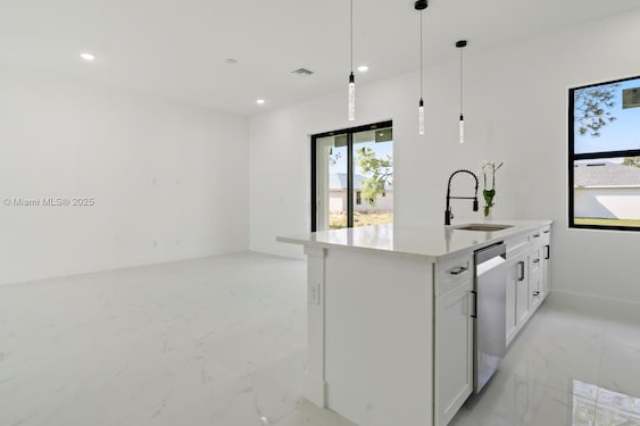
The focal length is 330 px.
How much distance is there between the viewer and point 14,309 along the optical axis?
3376 millimetres

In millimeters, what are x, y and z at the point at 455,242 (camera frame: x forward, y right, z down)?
(1826, 732, 158)

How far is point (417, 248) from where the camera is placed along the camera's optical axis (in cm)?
161

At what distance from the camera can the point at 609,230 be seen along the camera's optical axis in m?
3.34

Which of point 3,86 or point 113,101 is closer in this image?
point 3,86

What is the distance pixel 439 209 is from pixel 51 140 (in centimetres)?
551

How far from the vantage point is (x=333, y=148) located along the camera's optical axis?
5.87 m

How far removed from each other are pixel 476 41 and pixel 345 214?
3.11 metres

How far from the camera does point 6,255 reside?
14.2 feet

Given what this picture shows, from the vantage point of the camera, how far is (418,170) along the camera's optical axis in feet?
14.9

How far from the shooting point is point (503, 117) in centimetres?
386

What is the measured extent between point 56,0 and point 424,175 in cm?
430

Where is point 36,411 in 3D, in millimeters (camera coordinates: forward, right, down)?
(1791, -1529, 1072)

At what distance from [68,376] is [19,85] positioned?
4324 mm

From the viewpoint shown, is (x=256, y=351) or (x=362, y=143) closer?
(x=256, y=351)

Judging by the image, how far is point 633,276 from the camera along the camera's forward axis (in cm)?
321

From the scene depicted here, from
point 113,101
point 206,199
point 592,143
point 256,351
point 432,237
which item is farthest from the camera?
point 206,199

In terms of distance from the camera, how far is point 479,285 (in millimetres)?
1787

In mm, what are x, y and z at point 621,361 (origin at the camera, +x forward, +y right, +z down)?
(2370, 2066, 1018)

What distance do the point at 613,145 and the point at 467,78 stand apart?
1641 mm

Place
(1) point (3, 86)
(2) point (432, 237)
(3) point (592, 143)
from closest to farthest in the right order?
(2) point (432, 237) → (3) point (592, 143) → (1) point (3, 86)

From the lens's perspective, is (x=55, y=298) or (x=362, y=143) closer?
(x=55, y=298)

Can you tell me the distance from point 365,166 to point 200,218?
3.29m
